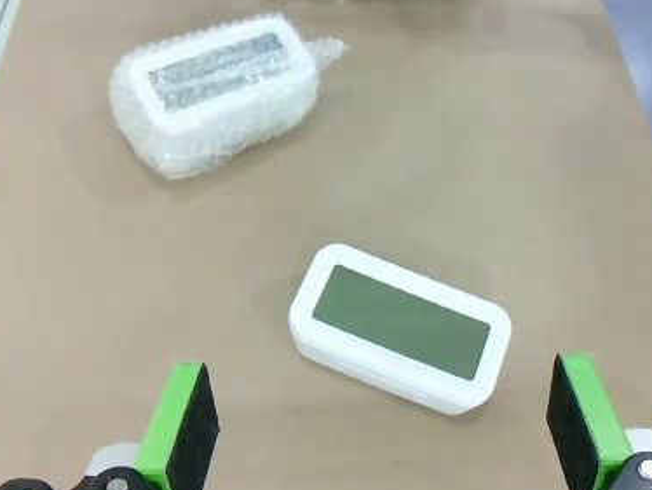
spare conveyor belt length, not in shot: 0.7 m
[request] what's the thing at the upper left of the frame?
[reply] It's a white device with a rectangular display, wrapped in bubble wrap.
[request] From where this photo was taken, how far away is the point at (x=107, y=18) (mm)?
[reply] 551 mm.
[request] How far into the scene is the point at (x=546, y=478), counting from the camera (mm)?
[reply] 396 mm.
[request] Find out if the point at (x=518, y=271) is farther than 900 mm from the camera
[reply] No.
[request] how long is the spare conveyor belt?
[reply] The spare conveyor belt is 0.7 m long.
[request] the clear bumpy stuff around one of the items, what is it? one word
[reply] Bubblewrap
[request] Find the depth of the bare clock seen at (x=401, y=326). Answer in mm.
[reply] 393 mm.
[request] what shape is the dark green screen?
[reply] The screen is a rectangle.
